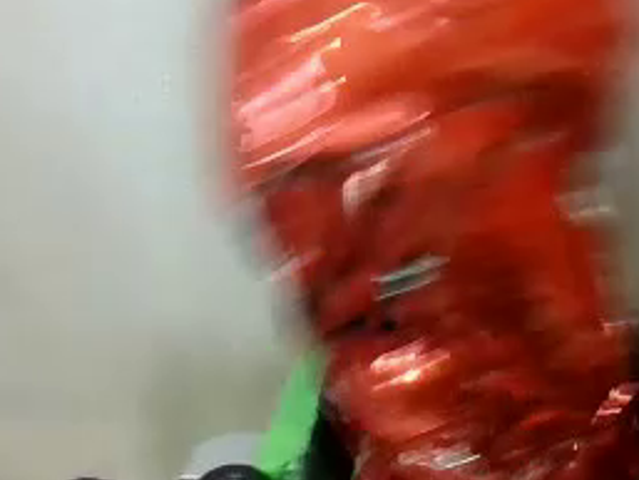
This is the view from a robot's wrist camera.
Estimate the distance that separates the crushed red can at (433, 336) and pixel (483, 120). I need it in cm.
2.8 centimeters
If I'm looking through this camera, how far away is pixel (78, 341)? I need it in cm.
16.6 centimeters
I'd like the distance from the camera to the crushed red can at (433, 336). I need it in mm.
106 millimeters
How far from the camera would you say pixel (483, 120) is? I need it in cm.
9.3 centimeters
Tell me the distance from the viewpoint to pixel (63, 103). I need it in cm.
14.8 centimeters
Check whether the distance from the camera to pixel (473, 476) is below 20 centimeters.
yes
